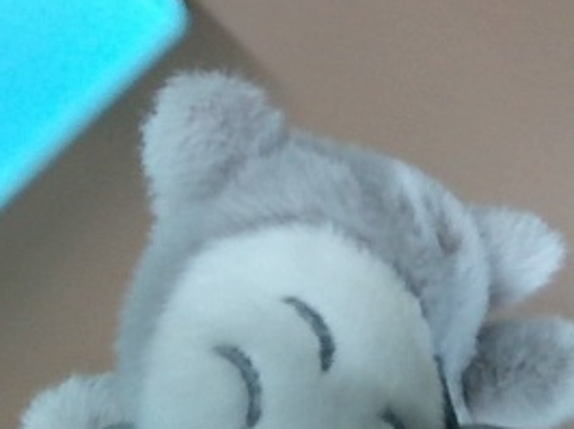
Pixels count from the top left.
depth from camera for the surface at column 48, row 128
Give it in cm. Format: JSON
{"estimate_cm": 44}
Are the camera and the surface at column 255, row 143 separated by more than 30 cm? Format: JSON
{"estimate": false}
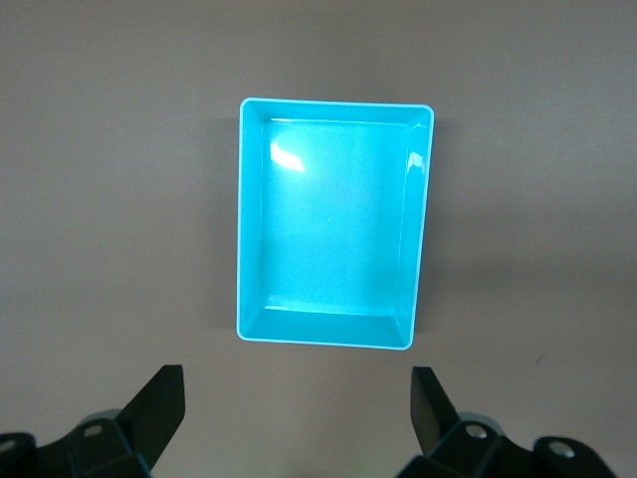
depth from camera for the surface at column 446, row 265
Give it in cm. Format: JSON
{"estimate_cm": 60}
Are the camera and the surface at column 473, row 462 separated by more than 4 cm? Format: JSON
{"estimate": true}
